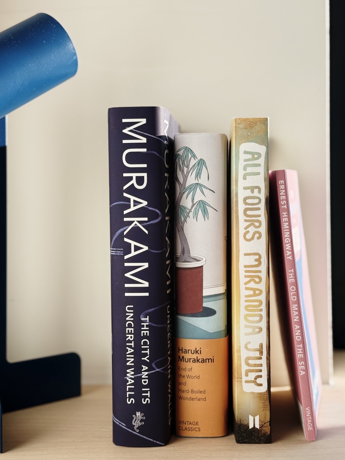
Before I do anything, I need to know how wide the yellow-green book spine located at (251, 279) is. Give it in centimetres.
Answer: 2.4 cm
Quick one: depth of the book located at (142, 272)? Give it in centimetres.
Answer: 45.2 cm
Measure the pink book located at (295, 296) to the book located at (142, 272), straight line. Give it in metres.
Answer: 0.109 m
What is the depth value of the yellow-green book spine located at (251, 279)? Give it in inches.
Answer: 17.9 in
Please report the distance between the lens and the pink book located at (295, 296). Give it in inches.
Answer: 18.0 in
